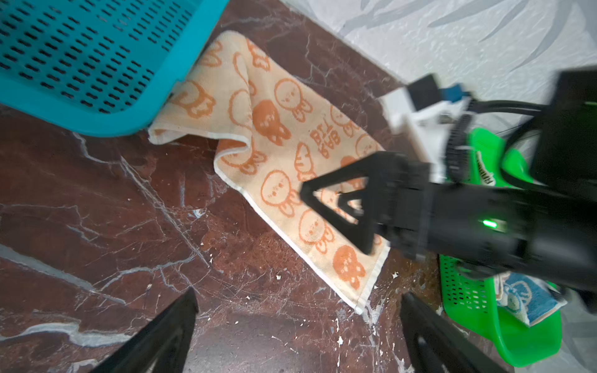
Question: Work out how far point [494, 210] is from the camera's viewpoint. Answer in m. Answer in a sentence.
Answer: The camera is 0.139 meters from point [494, 210].

Question: the depth at point [472, 44]? Answer in m. Answer in a sentence.
Answer: That's 0.432 meters.

Question: checking depth order, point [164, 87] or point [237, 122] nearer the camera? Tell me briefly.
Answer: Should be point [164, 87].

Question: Range to point [107, 210]? Answer in m. Tell me briefly.
Answer: 0.204 meters.

Question: So how far away from us is point [119, 278] in this picture? Answer in m. Answer in a sentence.
Answer: Its depth is about 0.199 meters.

Question: What's the camera depth reading for point [73, 294]? Answer in m. Tell me briefly.
Answer: Looks like 0.183 meters.

Question: What is the Euclidean distance between point [73, 294] and point [472, 44]? Answer in m. Answer in a sentence.
Answer: It's about 0.709 meters.

